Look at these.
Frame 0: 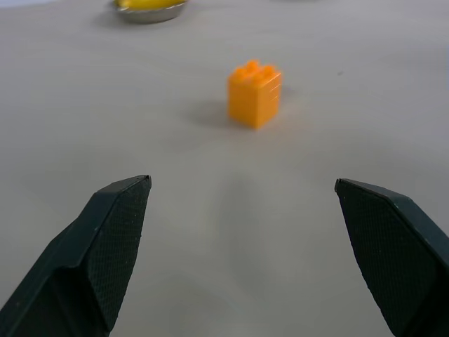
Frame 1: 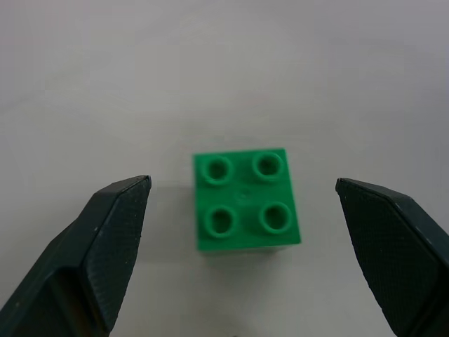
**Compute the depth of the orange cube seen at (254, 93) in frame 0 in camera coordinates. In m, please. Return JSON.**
{"result_m": 0.211}

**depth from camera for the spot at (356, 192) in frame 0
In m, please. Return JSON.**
{"result_m": 0.089}

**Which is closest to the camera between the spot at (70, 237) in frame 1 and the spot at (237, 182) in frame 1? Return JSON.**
{"result": "spot at (70, 237) in frame 1"}

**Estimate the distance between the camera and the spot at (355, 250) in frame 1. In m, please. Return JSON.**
{"result_m": 0.088}

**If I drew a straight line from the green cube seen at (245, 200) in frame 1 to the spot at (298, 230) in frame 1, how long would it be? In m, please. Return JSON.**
{"result_m": 0.021}

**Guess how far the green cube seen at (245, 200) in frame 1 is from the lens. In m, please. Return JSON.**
{"result_m": 0.099}

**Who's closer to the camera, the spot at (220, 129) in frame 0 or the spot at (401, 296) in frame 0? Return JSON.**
{"result": "spot at (401, 296) in frame 0"}

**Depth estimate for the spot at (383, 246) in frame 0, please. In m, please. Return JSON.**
{"result_m": 0.073}

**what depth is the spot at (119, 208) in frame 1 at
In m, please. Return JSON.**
{"result_m": 0.072}

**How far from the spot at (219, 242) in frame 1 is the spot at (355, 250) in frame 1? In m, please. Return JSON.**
{"result_m": 0.044}

